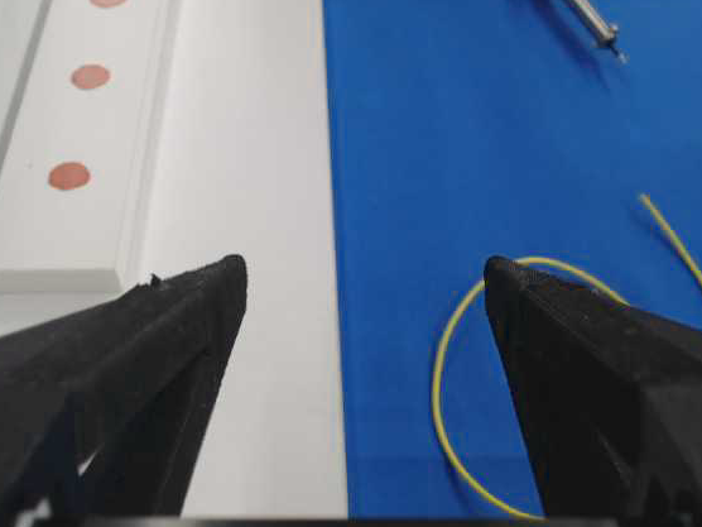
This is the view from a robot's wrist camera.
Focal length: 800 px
range to the spot at pixel (615, 271): 35.4 centimeters
the spot at pixel (494, 271) observed depth: 14.8 centimeters
true distance the spot at pixel (460, 353) to the spot at pixel (609, 492): 22.2 centimeters
